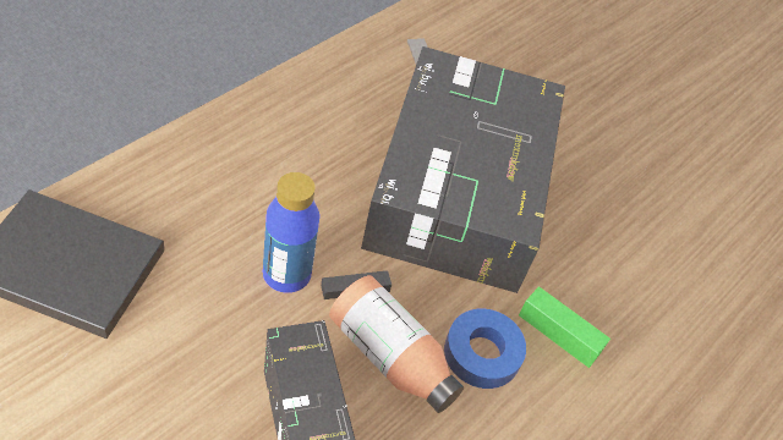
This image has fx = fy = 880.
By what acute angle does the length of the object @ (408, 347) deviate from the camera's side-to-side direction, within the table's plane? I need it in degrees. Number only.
47
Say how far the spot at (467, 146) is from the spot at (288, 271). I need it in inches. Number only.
8.2
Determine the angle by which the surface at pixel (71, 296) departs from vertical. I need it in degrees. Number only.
90
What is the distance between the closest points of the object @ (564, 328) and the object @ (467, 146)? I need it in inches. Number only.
0.6
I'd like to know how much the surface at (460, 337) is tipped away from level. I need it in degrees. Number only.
0
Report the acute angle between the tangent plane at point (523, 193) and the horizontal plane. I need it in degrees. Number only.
0
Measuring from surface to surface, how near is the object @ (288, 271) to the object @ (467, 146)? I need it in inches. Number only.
2.0
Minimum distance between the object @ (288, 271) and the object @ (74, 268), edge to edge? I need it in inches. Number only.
3.5
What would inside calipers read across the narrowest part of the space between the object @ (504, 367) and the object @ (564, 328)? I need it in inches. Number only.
0.8
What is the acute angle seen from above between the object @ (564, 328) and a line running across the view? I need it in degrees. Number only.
39
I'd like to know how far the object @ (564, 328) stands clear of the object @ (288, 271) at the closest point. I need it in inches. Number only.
7.6
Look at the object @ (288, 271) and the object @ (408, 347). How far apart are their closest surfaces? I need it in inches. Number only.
1.8
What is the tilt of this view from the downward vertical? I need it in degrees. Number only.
39
